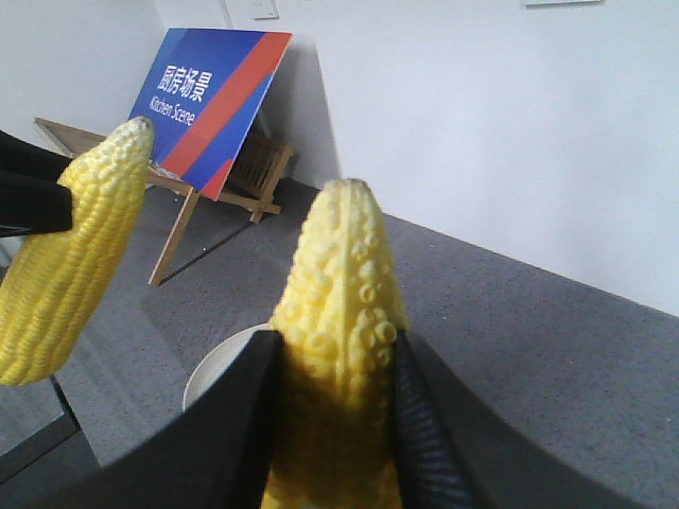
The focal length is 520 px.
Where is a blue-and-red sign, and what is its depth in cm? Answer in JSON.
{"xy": [210, 74], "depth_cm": 101.1}
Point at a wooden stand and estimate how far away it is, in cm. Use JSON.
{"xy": [262, 159], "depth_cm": 113.4}
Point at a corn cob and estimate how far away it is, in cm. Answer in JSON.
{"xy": [59, 275], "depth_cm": 26.6}
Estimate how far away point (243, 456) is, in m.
0.07
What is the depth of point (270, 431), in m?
0.10
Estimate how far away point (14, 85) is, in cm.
113.2
